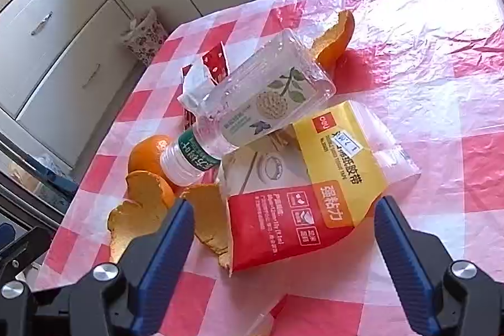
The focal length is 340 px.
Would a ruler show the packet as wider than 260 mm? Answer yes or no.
no
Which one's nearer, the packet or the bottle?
the packet
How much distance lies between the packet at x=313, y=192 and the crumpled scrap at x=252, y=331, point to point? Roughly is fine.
That's roughly 96 mm.
